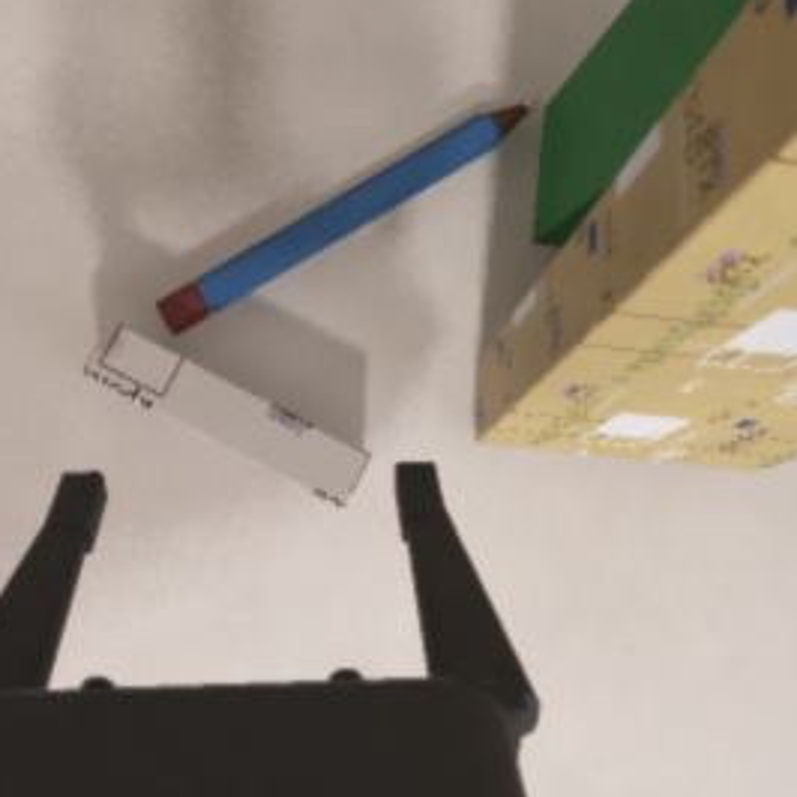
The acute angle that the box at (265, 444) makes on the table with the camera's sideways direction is 27°.
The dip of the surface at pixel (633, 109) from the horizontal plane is 90°.
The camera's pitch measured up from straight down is 8°.
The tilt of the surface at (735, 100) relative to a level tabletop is 90°.
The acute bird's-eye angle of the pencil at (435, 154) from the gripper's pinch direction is 29°.
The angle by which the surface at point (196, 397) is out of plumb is 90°.
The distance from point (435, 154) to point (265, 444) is 90 millimetres.
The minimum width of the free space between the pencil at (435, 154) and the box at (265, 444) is 4 millimetres.
